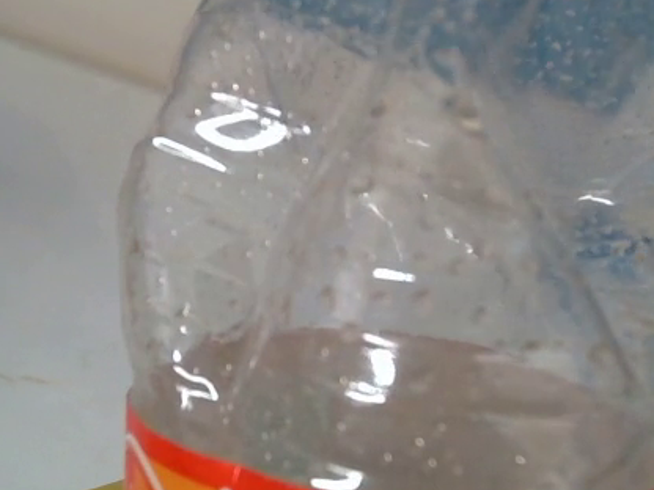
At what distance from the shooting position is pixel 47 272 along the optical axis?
1.568 feet

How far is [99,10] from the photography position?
0.536 m

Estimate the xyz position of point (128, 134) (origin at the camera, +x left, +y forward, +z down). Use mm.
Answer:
(177, 553, -98)

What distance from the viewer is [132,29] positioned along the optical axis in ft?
1.770

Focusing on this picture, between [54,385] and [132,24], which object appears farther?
[132,24]

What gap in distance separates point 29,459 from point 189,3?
35.7 cm

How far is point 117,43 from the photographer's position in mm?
562

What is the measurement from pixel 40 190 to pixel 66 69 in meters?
0.139

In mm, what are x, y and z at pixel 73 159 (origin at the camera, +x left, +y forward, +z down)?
(220, 535, -74)

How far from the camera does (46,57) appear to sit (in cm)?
59.5

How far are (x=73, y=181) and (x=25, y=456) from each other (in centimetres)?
23.0

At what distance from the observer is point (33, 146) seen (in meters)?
0.540

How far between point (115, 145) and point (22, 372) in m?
0.214

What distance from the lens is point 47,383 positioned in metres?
0.432

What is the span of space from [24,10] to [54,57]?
1.80 inches

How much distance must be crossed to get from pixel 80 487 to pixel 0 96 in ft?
1.207

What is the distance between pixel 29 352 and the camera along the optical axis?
0.443 m

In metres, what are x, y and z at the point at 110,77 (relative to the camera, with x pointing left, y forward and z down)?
(0.203, 0.586, -0.157)

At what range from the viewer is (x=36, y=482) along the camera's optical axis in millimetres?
396
